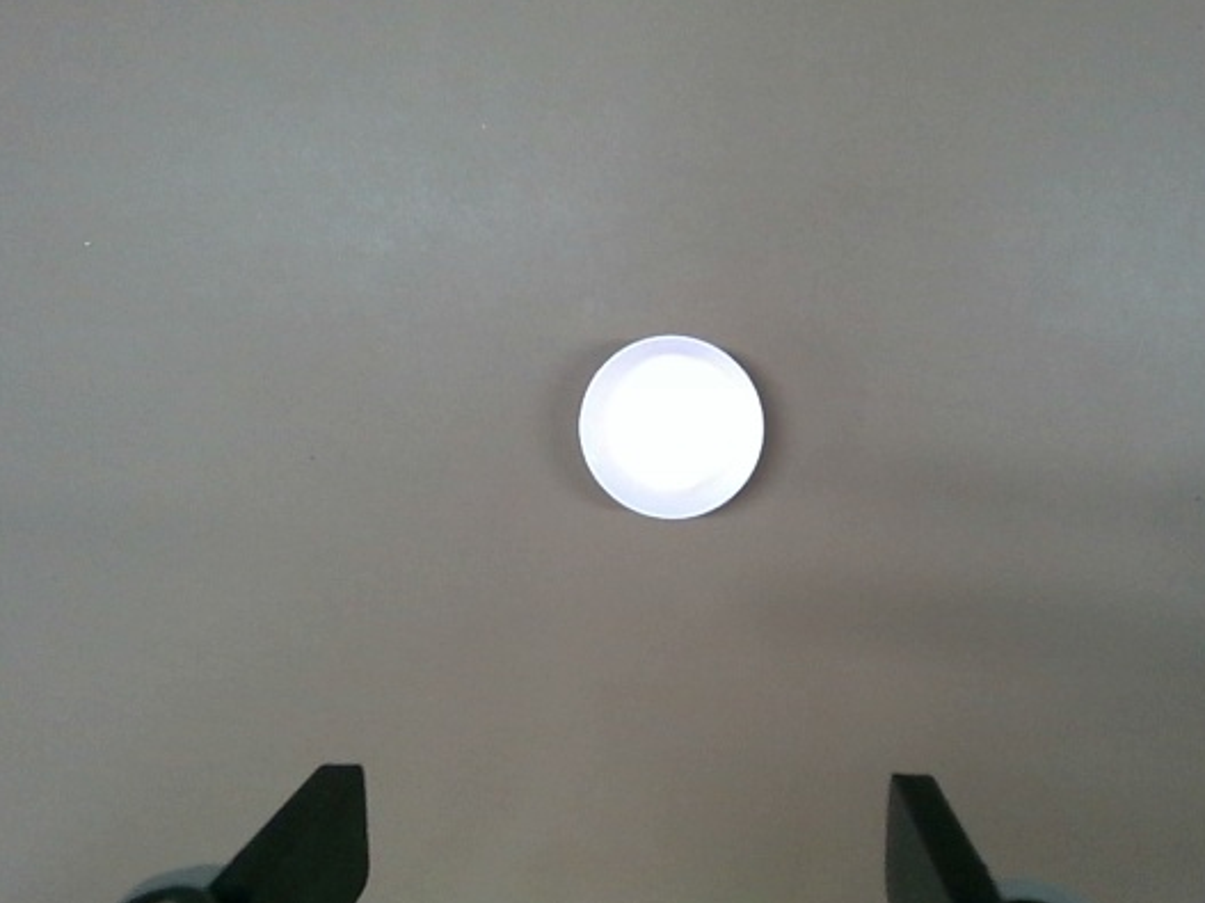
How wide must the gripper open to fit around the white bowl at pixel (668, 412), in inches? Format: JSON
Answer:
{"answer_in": 4.8}
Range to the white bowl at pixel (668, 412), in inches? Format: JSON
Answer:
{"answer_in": 24.0}
